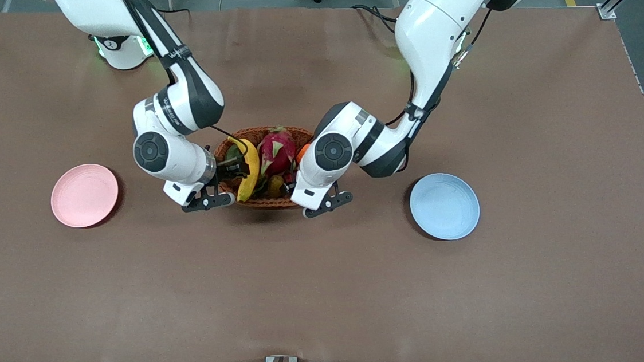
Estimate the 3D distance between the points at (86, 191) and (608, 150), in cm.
159.8
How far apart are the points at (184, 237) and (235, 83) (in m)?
0.544
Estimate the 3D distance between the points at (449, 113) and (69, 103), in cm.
125.3
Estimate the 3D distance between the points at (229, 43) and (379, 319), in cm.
101.7
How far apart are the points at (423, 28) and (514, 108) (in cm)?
78.6
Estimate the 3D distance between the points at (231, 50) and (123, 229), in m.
0.702
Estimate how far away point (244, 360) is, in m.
0.968
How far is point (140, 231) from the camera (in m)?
1.096
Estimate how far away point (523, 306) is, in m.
1.001
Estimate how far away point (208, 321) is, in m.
1.006
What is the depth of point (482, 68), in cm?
127.7
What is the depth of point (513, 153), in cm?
116.3
